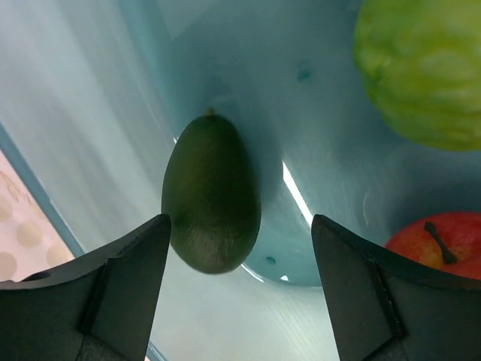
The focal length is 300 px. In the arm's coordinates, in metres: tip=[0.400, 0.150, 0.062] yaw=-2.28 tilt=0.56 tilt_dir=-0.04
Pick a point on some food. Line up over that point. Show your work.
Food: at (213, 203)
Going straight down, the gripper lands at: (244, 216)
Offset right in the image ≈ -0.013 m
Offset up in the image ≈ 0.010 m
Image right, in the arm's axes = (cos(yaw), sin(yaw)) = (cos(-2.28), sin(-2.28)) = (-0.651, -0.759)
Image up, in the arm's axes = (-sin(yaw), cos(yaw)) = (0.759, -0.651)
Move = offset right × image right + offset up × image up = -0.013 × (-0.651, -0.759) + 0.010 × (0.759, -0.651) = (0.016, 0.003) m
New position = tip + move = (0.400, 0.150) + (0.016, 0.003) = (0.416, 0.153) m
Distance to move = √(0.016² + 0.003²) = 0.016 m
Lined up to begin with (within 0.02 m)? 0.016 < 0.02, so yes
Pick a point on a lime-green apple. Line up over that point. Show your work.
Lime-green apple: at (425, 68)
Going straight down, the gripper lands at: (244, 216)
Offset right in the image ≈ 0.063 m
Offset up in the image ≈ 0.075 m
Image right, in the arm's axes = (cos(yaw), sin(yaw)) = (cos(-2.28), sin(-2.28)) = (-0.651, -0.759)
Image up, in the arm's axes = (-sin(yaw), cos(yaw)) = (0.759, -0.651)
Move = offset right × image right + offset up × image up = 0.063 × (-0.651, -0.759) + 0.075 × (0.759, -0.651) = (0.016, -0.097) m
New position = tip + move = (0.400, 0.150) + (0.016, -0.097) = (0.416, 0.053) m
Distance to move = √(0.016² + (-0.097)²) = 0.098 m
Lined up to begin with (within 0.02 m)? 0.098 ≥ 0.02, so no
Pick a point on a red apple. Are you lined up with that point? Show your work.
Red apple: at (440, 248)
Going straight down, the gripper lands at: (244, 216)
Offset right in the image ≈ 0.091 m
Offset up in the image ≈ -0.002 m
Image right, in the arm's axes = (cos(yaw), sin(yaw)) = (cos(-2.28), sin(-2.28)) = (-0.651, -0.759)
Image up, in the arm's axes = (-sin(yaw), cos(yaw)) = (0.759, -0.651)
Move = offset right × image right + offset up × image up = 0.091 × (-0.651, -0.759) + (-0.002) × (0.759, -0.651) = (-0.061, -0.068) m
New position = tip + move = (0.400, 0.150) + (-0.061, -0.068) = (0.339, 0.082) m
Distance to move = √((-0.061)² + (-0.068)²) = 0.091 m
Lined up (within 0.02 m)? 0.091 ≥ 0.02, so no
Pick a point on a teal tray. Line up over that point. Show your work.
Teal tray: at (323, 113)
Going straight down, the gripper lands at: (244, 216)
Offset right in the image ≈ 0.030 m
Offset up in the image ≈ 0.047 m
Image right, in the arm's axes = (cos(yaw), sin(yaw)) = (cos(-2.28), sin(-2.28)) = (-0.651, -0.759)
Image up, in the arm's axes = (-sin(yaw), cos(yaw)) = (0.759, -0.651)
Move = offset right × image right + offset up × image up = 0.030 × (-0.651, -0.759) + 0.047 × (0.759, -0.651) = (0.016, -0.053) m
New position = tip + move = (0.400, 0.150) + (0.016, -0.053) = (0.416, 0.097) m
Distance to move = √(0.016² + (-0.053)²) = 0.055 m
Lined up to begin with (within 0.02 m)? 0.055 ≥ 0.02, so no
